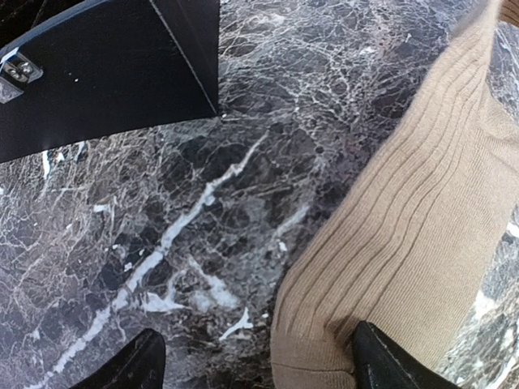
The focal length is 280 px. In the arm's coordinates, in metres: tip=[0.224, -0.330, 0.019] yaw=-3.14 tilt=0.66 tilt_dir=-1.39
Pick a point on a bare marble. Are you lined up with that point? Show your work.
Bare marble: at (168, 228)
Going straight down, the gripper lands at: (262, 332)
Error right in the image ≈ -0.040 m
Error up in the image ≈ 0.043 m
Image right, in the arm's axes = (cos(yaw), sin(yaw)) = (cos(-3.14), sin(-3.14)) = (-1.000, -0.002)
Image up, in the arm's axes = (-sin(yaw), cos(yaw)) = (0.002, -1.000)
Move = error right × image right + error up × image up = -0.040 × (-1.000, -0.002) + 0.043 × (0.002, -1.000) = (0.040, -0.043) m
New position = tip + move = (0.224, -0.330) + (0.040, -0.043) = (0.264, -0.373) m
Distance to move = √(0.040² + (-0.043)²) = 0.059 m
Lined up (within 0.02 m)? 0.059 ≥ 0.02, so no
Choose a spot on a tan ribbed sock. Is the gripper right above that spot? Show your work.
Tan ribbed sock: at (397, 261)
Going straight down, the gripper lands at: (262, 332)
Error right in the image ≈ 0.052 m
Error up in the image ≈ 0.026 m
Image right, in the arm's axes = (cos(yaw), sin(yaw)) = (cos(-3.14), sin(-3.14)) = (-1.000, -0.002)
Image up, in the arm's axes = (-sin(yaw), cos(yaw)) = (0.002, -1.000)
Move = error right × image right + error up × image up = 0.052 × (-1.000, -0.002) + 0.026 × (0.002, -1.000) = (-0.052, -0.026) m
New position = tip + move = (0.224, -0.330) + (-0.052, -0.026) = (0.172, -0.356) m
Distance to move = √((-0.052)² + (-0.026)²) = 0.058 m
Lined up (within 0.02 m)? 0.058 ≥ 0.02, so no
